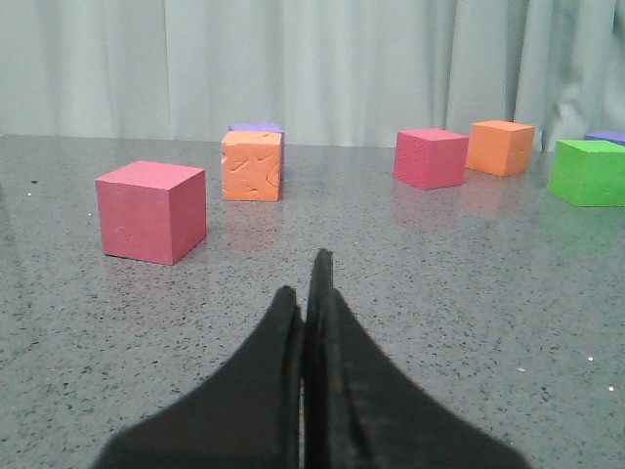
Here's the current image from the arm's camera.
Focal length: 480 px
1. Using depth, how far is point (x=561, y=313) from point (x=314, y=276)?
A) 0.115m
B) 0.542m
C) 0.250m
C)
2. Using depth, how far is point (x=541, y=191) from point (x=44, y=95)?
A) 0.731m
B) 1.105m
A)
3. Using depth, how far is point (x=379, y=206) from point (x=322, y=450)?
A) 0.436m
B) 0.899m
A)
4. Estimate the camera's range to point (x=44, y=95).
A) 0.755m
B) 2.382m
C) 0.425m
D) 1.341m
A)
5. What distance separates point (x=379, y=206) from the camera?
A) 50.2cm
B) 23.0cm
A)
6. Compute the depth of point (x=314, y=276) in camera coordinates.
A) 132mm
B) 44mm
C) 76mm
A)
